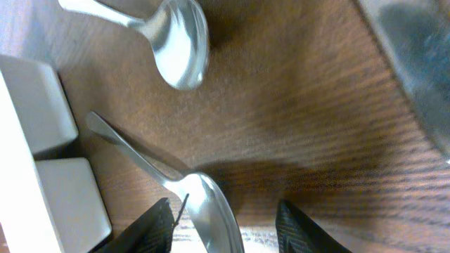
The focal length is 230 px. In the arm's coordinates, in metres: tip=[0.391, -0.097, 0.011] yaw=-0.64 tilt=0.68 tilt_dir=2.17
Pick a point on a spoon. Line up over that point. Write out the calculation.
Spoon: at (174, 30)
Where the gripper would land: (249, 189)
Gap right in the image ≈ -0.038 m
Gap up in the image ≈ 0.074 m
Image right, in the arm's axes = (cos(yaw), sin(yaw)) = (cos(-0.64), sin(-0.64)) = (0.802, -0.597)
Image up, in the arm's axes = (-sin(yaw), cos(yaw)) = (0.597, 0.802)
Move = gap right × image right + gap up × image up = -0.038 × (0.802, -0.597) + 0.074 × (0.597, 0.802) = (0.014, 0.082) m
New position = tip + move = (0.391, -0.097) + (0.014, 0.082) = (0.405, -0.015) m
Distance to move = √(0.014² + 0.082²) = 0.083 m
Lined up to begin with (within 0.02 m)? 0.083 ≥ 0.02, so no
